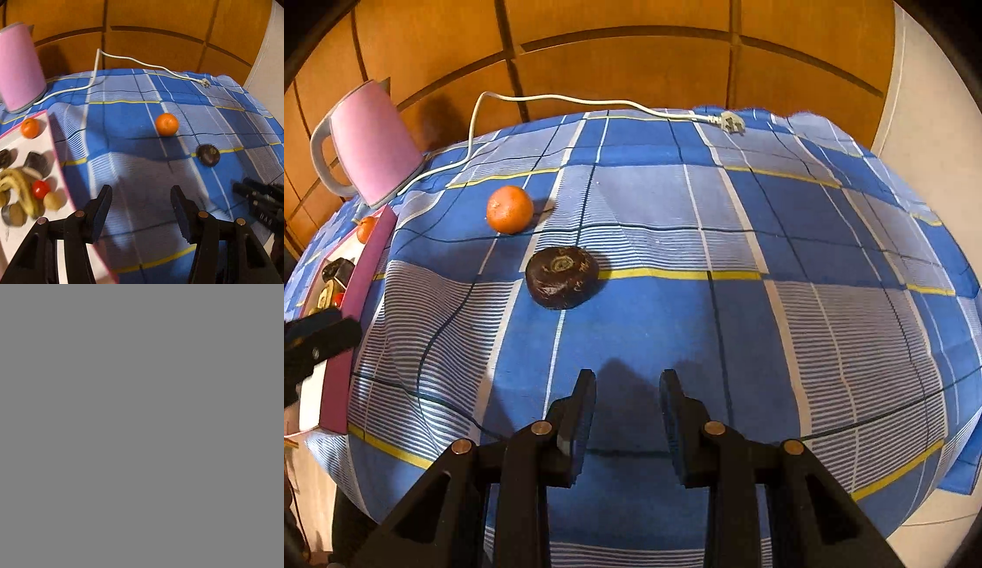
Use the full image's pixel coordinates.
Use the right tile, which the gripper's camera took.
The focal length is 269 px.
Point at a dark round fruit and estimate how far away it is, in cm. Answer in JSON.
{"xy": [561, 276], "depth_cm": 15.0}
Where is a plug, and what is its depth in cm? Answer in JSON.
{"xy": [732, 123], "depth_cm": 29.9}
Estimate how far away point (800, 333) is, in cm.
14.0
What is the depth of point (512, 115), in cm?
38.5
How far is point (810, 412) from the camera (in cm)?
11.1
